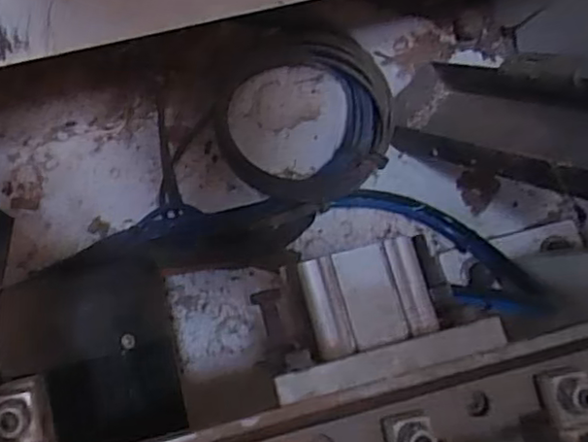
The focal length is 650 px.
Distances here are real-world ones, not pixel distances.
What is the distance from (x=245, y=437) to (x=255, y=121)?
34.3cm

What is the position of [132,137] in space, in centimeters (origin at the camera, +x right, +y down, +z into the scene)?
(-14.7, -7.6, 57.2)

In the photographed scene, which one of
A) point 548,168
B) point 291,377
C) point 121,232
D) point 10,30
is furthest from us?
point 121,232

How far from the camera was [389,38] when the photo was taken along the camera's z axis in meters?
0.639

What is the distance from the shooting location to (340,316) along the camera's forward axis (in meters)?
0.352

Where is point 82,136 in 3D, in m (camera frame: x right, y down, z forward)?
(-0.192, -0.076, 0.565)

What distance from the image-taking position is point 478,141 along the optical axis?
0.545m

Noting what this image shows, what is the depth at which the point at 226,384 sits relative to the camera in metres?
0.596

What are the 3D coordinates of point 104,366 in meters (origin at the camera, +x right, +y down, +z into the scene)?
(-0.122, 0.093, 0.411)

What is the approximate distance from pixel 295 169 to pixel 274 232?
7.4cm

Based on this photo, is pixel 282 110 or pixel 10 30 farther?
pixel 282 110

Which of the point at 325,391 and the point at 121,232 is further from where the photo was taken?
the point at 121,232

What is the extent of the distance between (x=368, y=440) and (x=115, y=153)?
356 mm

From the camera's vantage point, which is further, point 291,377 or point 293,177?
point 293,177

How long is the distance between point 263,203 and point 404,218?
130 mm

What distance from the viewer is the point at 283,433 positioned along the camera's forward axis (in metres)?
0.309

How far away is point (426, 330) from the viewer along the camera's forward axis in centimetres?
35.6

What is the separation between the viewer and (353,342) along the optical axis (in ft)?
1.151

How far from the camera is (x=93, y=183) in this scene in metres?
0.564

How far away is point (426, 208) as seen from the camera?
1.989 ft

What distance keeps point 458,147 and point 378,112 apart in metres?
0.070

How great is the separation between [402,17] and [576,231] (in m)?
0.250

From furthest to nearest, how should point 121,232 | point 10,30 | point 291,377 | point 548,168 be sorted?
point 121,232
point 548,168
point 10,30
point 291,377
